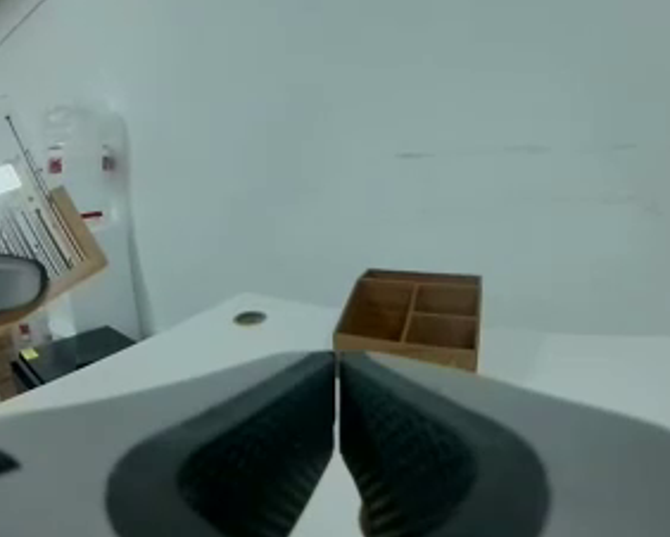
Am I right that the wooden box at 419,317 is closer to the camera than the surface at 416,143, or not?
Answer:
Yes.
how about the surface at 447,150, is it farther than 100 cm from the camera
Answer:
No.
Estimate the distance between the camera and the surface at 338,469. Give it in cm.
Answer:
That's 37.3 cm.
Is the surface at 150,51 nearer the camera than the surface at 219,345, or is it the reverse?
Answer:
I'd say the surface at 219,345.
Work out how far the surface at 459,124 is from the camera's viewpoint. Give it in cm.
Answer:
About 71.3 cm.
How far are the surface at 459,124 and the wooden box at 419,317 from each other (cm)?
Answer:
~45.6 cm
